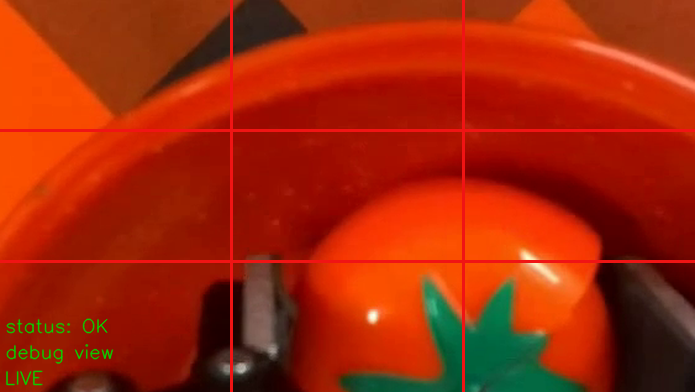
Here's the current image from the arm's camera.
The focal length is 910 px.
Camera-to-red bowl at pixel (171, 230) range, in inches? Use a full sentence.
The camera sees the red bowl at pixel (171, 230) at a depth of 5.8 in.
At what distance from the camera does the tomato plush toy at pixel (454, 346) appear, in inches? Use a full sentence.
The tomato plush toy at pixel (454, 346) appears at a camera distance of 5.6 in.
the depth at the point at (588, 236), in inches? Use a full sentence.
In this image, the depth of the point at (588, 236) is roughly 5.9 in.
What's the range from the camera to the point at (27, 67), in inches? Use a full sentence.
The camera is separated from the point at (27, 67) by 7.0 in.
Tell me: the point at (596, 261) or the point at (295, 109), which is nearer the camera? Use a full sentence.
Of the point at (596, 261) and the point at (295, 109), the lower depth value goes to the point at (295, 109).
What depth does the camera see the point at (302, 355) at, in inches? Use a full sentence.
Looking through the camera, the point at (302, 355) is about 5.8 in away.
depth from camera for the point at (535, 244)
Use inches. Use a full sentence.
Relative to the camera, the point at (535, 244) sits at a depth of 5.7 in.
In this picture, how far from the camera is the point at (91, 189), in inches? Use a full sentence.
Measured from the camera, the point at (91, 189) is 4.9 in away.
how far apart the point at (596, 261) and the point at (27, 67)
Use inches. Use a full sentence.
The vector from the point at (596, 261) to the point at (27, 67) has a length of 4.5 in.
